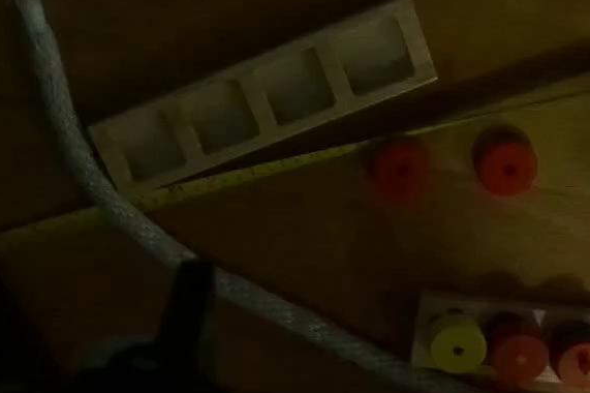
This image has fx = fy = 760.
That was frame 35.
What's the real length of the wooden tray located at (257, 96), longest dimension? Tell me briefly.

Best guess, 8.4 inches.

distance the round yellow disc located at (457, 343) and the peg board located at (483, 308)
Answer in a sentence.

They're about 1.3 inches apart.

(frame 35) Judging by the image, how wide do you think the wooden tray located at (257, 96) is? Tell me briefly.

roughly 2.2 inches

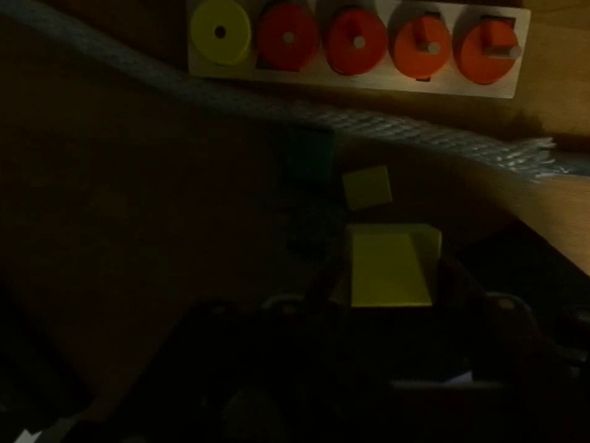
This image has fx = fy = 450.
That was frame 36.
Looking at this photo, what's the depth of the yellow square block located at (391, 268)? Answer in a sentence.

Its depth is about 6.2 inches.

